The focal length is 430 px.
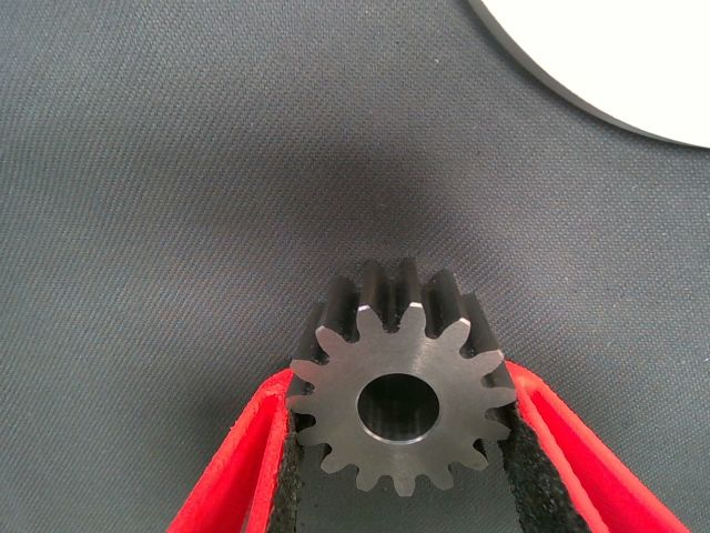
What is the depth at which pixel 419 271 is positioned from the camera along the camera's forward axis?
0.091 m

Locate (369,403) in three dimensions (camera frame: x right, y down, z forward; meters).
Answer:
(0.002, 0.026, 0.086)

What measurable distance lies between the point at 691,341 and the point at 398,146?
0.254 ft

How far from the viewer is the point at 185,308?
0.324 ft

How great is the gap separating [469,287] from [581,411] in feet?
0.139

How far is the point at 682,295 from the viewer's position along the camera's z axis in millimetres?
90

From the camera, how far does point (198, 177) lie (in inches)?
3.47

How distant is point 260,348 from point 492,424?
5.3cm

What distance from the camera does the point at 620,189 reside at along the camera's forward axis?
84mm

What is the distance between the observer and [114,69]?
8.2 centimetres

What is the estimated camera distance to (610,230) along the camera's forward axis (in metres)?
0.087

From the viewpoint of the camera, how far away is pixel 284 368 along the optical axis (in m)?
0.101

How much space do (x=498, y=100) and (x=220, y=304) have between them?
72 millimetres

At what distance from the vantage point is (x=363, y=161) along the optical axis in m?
0.085

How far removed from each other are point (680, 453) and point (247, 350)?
0.351 feet

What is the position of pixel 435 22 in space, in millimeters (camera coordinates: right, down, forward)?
(14, -45, 76)

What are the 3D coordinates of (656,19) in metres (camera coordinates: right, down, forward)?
(0.049, -0.042, 0.070)

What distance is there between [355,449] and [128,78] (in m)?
0.084
